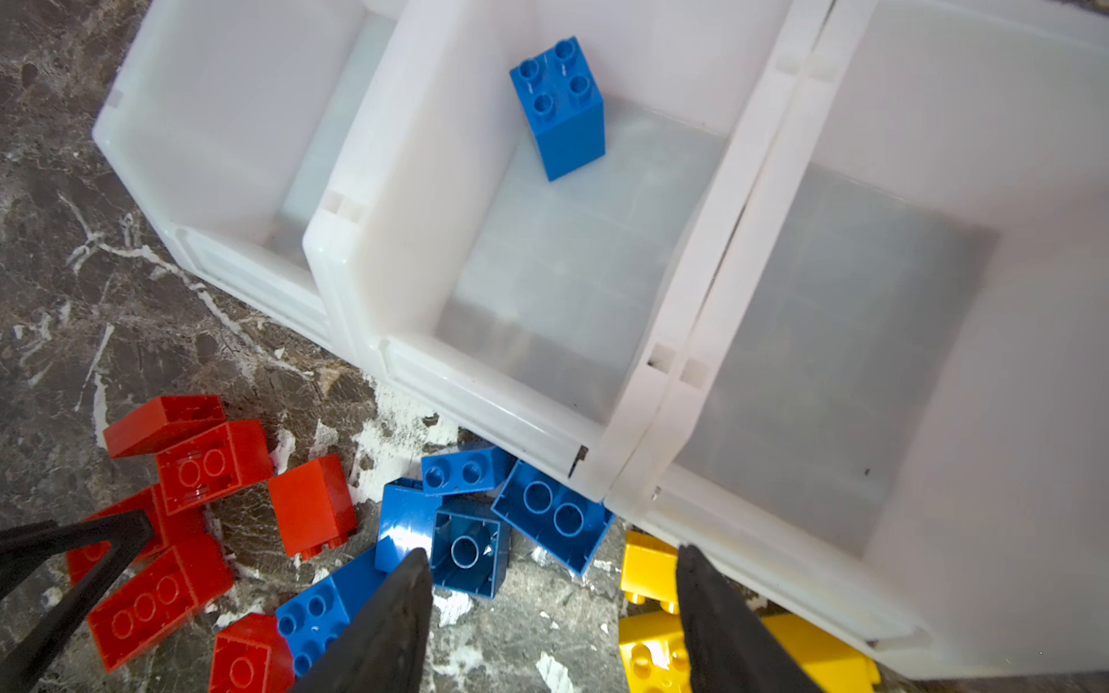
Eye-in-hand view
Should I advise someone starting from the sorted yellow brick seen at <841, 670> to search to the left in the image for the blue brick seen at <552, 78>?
yes
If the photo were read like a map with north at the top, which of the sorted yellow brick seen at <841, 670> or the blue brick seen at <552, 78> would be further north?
the blue brick
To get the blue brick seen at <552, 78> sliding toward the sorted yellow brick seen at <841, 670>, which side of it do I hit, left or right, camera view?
left
